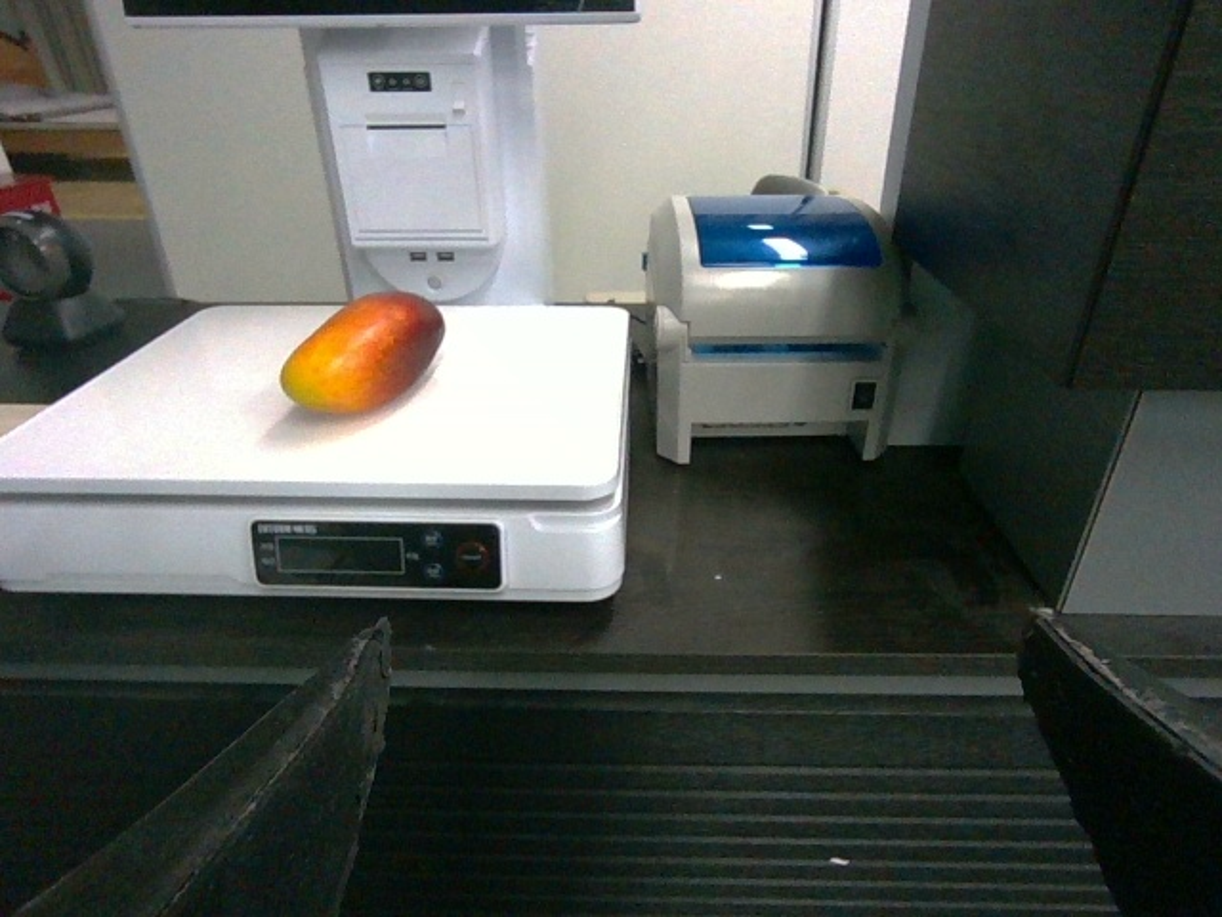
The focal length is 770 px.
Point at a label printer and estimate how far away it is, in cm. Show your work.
Location: (774, 325)
Edge pixels: (656, 328), (904, 316)
Size in the image = √((904 - 656)² + (328 - 316)²) = 248 px
Actual size ≈ 16.9 cm
Distance from the camera = focal length × actual size / size in the image = 770 × 16.9 / 248 = 52.5 cm
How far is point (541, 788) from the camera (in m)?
0.450
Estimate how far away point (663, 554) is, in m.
0.482
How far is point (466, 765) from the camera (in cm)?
44.1
